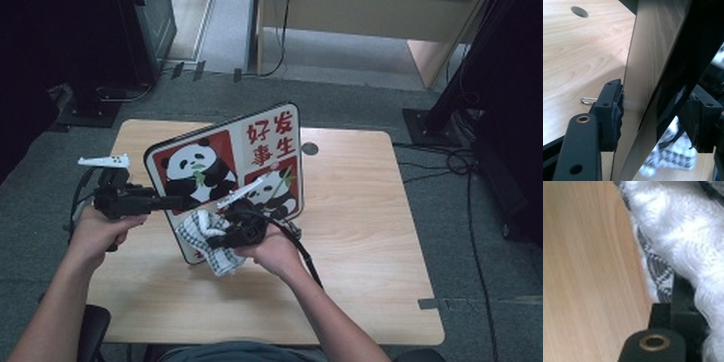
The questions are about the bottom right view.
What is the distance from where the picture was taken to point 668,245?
0.08m

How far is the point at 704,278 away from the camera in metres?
0.07

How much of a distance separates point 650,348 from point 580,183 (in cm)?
23.6

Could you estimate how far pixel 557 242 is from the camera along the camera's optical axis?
0.28m

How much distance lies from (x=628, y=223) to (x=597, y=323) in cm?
6.8

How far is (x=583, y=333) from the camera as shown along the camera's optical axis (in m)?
0.24

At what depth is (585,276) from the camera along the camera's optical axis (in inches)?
9.97

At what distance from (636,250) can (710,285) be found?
16.9 cm

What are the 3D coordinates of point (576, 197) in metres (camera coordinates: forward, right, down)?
(0.285, -0.040, -0.055)

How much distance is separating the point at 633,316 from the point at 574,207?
0.10 m

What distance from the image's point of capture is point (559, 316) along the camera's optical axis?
25.2 centimetres

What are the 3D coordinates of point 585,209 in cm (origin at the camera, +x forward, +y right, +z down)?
(27.6, -3.3, -4.4)

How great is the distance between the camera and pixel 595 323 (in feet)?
0.78

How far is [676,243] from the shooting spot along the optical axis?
0.08 m

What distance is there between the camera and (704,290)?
0.07 m

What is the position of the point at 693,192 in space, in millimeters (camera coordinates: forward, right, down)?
(76, 12, -16)

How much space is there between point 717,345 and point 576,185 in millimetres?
239

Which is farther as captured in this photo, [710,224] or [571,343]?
[571,343]
